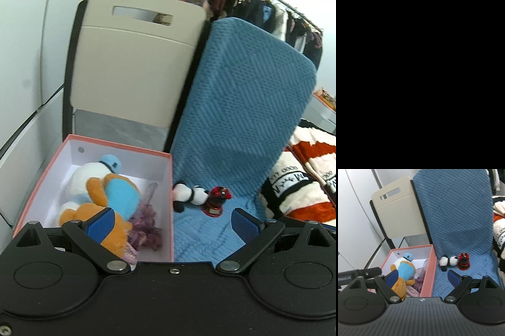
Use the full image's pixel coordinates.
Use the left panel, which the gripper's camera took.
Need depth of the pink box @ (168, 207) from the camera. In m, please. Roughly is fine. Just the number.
0.45
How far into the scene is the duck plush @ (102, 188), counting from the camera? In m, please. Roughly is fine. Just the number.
0.37
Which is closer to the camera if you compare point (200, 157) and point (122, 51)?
point (122, 51)
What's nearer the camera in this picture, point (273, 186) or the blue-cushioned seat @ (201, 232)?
blue-cushioned seat @ (201, 232)
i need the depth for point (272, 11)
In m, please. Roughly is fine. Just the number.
1.02
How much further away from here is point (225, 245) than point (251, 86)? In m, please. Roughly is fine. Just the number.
0.07
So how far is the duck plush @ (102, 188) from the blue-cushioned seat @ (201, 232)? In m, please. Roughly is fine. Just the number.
0.32
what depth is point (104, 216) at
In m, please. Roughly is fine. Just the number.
0.12
